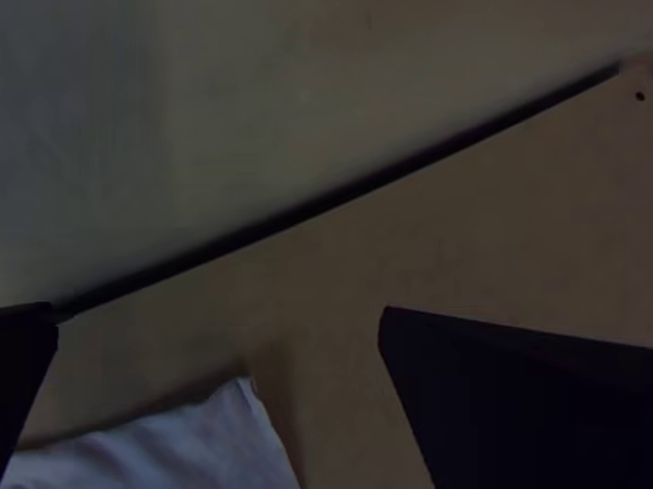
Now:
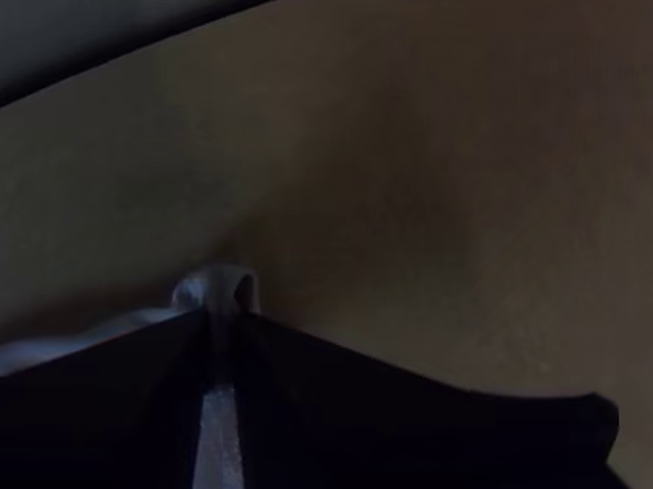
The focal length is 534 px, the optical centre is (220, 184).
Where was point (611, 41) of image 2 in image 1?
[463, 237]
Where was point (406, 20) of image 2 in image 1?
[335, 245]
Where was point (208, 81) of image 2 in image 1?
[232, 285]
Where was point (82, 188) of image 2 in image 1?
[171, 340]
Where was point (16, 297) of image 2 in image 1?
[137, 395]
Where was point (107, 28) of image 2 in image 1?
[177, 252]
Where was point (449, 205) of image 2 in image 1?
[353, 343]
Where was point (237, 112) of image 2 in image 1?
[247, 301]
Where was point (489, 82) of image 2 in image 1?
[379, 276]
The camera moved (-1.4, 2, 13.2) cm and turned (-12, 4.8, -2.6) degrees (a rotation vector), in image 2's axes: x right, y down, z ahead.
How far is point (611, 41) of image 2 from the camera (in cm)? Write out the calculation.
Same point in image 1: (463, 237)
Lens distortion: too large to triangulate
Depth by eye ≈ 11.8 cm
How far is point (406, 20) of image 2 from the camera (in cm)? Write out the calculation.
Same point in image 1: (335, 245)
Lens distortion: too large to triangulate
Depth by eye ≈ 12.8 cm
